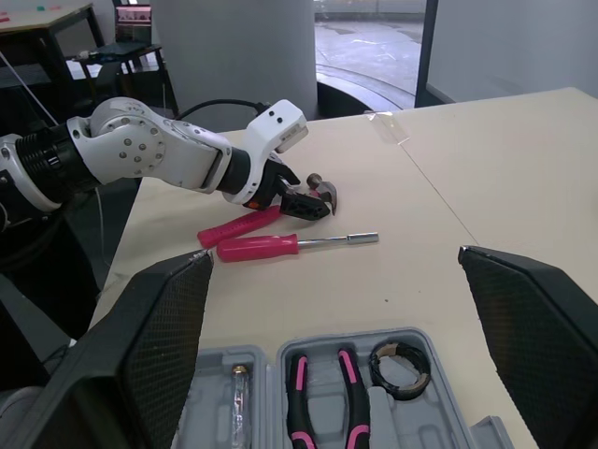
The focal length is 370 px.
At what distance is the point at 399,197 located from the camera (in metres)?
0.468

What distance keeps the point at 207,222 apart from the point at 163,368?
395mm

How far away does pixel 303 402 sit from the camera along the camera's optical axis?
9.89 inches

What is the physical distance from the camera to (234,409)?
255mm

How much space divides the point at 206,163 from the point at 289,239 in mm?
114

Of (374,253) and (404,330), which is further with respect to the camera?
(374,253)

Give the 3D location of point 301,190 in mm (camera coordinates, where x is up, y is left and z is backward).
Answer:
(46, -2, -493)

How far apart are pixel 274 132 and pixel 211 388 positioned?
0.243 metres

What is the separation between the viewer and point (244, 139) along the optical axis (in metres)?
0.392

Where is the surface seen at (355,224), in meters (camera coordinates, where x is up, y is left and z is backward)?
(0.000, -0.065, -0.430)

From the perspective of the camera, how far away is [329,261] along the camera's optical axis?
0.385m

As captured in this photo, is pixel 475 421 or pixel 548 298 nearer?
pixel 548 298

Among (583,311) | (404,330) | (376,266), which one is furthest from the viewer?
(376,266)

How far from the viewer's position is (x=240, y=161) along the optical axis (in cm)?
37.3

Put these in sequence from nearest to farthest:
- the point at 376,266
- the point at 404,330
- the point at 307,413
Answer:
the point at 307,413 < the point at 404,330 < the point at 376,266

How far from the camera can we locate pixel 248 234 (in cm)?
42.8

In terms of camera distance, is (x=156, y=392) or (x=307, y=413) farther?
(x=307, y=413)

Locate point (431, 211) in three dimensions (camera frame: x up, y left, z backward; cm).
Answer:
(1.5, -15.9, -44.1)

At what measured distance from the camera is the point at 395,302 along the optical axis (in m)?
0.335

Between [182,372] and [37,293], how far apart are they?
1001mm

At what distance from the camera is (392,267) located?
1.221ft

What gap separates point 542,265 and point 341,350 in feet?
0.716

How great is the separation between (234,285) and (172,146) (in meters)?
0.145
